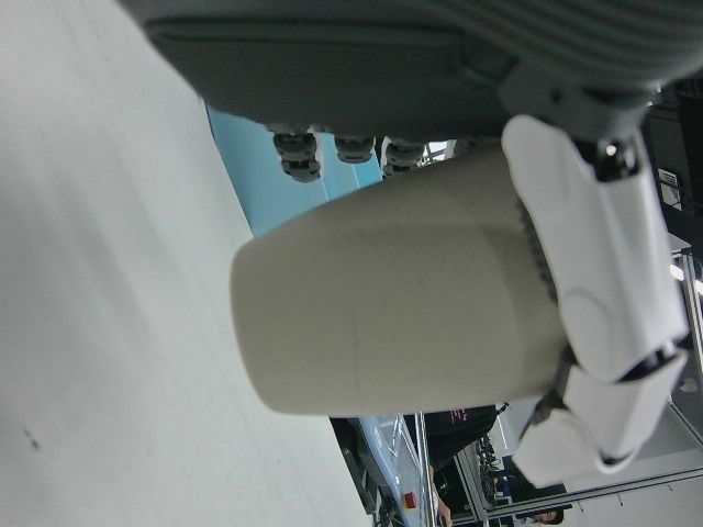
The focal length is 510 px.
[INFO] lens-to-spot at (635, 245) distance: 0.07m
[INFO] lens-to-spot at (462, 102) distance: 0.08m
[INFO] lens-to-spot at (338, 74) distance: 0.08m
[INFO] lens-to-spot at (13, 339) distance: 0.22m
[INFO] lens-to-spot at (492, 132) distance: 0.09m
